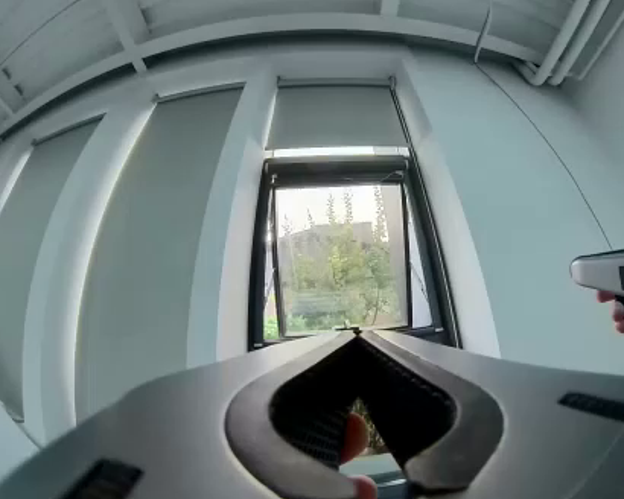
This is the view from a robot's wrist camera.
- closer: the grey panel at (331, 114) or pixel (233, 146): pixel (233, 146)
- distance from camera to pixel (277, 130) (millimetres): 1110
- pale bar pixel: (334, 151)
